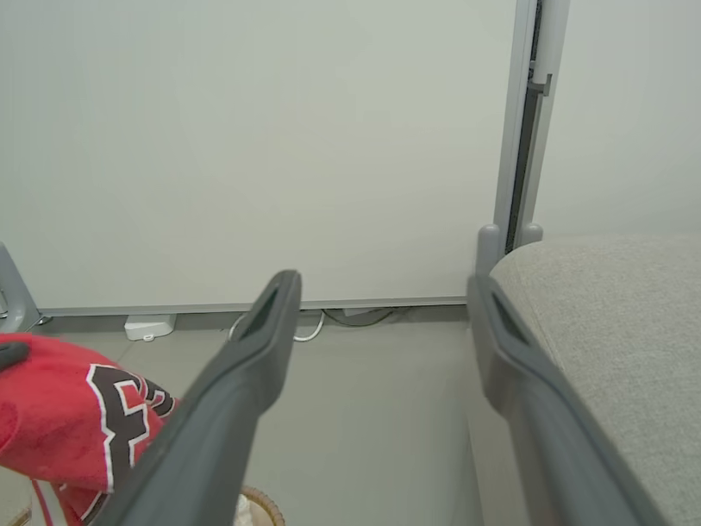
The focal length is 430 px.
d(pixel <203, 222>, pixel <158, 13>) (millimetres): 339
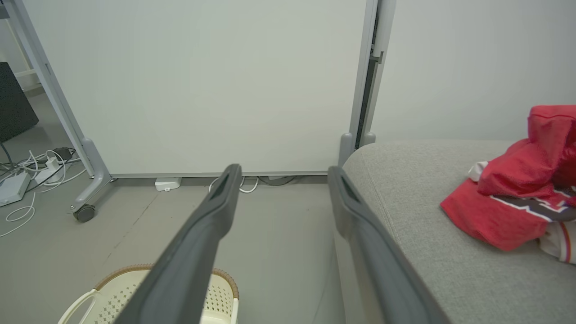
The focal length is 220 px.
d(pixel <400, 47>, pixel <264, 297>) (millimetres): 772
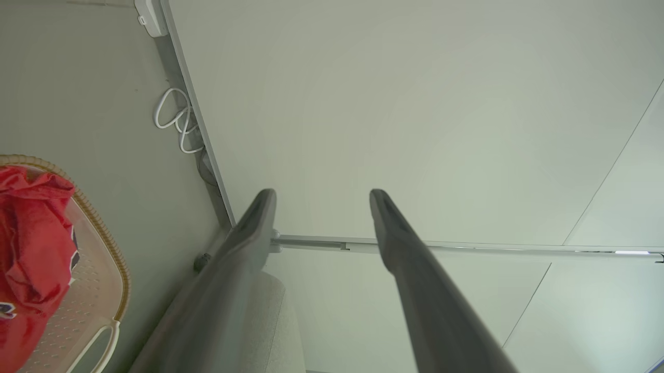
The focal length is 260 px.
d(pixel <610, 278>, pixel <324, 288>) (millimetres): 1075
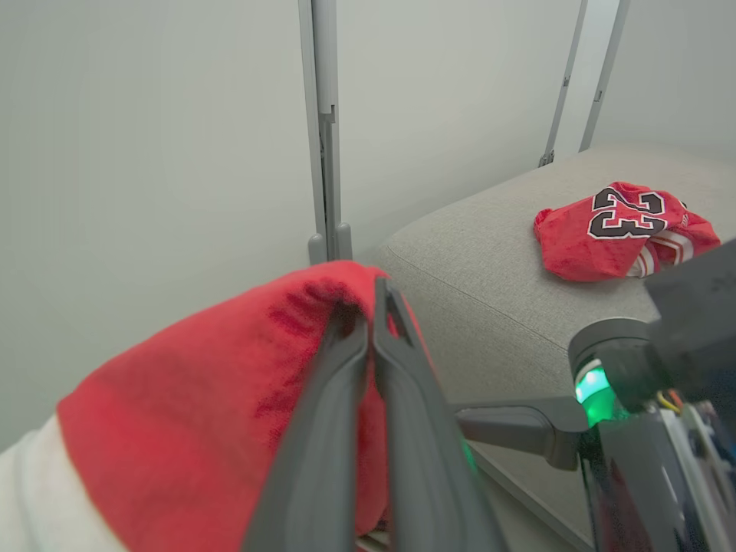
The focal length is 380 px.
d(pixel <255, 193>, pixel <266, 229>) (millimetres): 79
